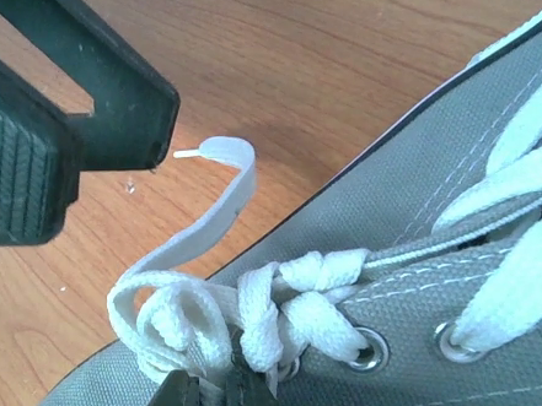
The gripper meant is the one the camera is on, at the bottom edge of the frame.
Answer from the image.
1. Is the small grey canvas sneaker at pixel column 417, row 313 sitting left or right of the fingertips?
right
